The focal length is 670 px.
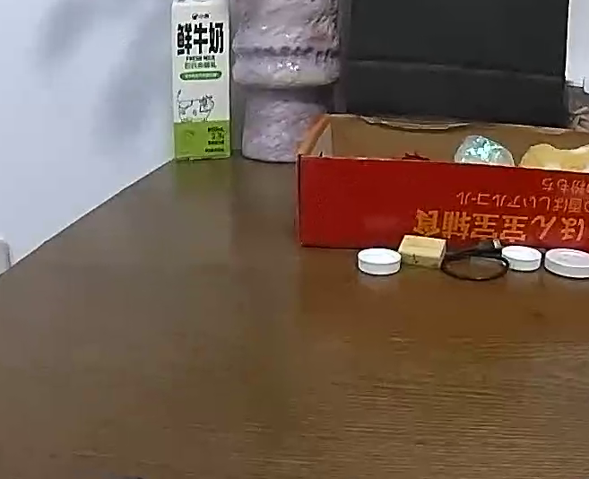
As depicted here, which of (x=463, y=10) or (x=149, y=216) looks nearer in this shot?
(x=149, y=216)

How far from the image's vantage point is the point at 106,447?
27.9 cm

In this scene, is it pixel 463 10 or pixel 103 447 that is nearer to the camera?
pixel 103 447

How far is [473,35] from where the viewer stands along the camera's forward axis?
733 mm

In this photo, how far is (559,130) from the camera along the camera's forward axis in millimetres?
673

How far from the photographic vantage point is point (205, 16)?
0.801 m

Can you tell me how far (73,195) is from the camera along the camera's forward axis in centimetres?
101.6

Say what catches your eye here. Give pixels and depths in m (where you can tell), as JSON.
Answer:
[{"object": "black bag", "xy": [461, 13], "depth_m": 0.729}, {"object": "small white cap", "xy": [379, 261], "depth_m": 0.463}, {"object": "tan block", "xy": [423, 250], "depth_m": 0.475}, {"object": "wooden table", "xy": [374, 416], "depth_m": 0.298}, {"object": "milk carton", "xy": [200, 68], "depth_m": 0.819}, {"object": "coiled black cable", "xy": [474, 264]}]

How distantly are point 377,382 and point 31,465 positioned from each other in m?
0.172

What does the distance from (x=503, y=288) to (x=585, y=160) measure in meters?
0.264

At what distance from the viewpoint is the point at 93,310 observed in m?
0.419

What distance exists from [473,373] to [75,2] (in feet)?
2.759

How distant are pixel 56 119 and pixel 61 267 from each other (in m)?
0.564

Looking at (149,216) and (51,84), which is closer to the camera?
(149,216)

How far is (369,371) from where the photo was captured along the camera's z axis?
33.8cm

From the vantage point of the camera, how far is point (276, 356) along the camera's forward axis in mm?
355

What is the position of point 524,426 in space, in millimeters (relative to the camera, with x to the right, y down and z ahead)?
(105, 85, 285)

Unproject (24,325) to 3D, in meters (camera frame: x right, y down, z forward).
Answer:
(-0.173, 0.050, 0.400)
